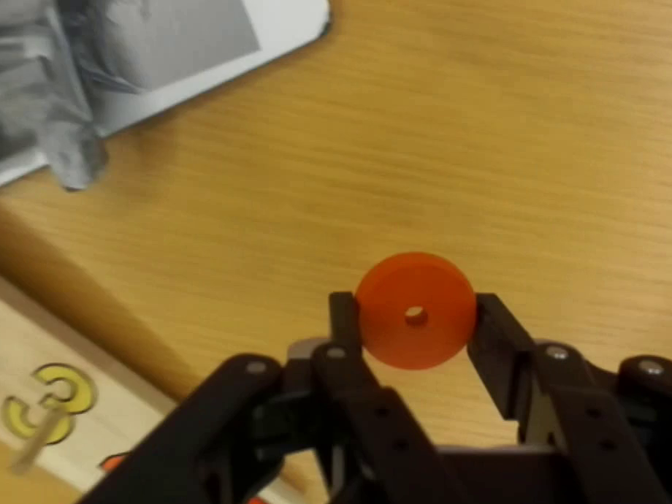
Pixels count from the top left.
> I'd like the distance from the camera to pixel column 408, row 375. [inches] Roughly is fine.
9
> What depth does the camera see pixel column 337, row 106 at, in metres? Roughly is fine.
0.19
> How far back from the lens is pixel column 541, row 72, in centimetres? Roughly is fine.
19
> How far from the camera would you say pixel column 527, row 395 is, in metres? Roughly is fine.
0.13
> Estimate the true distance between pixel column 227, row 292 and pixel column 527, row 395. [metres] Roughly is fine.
0.12
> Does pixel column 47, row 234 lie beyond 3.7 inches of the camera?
yes
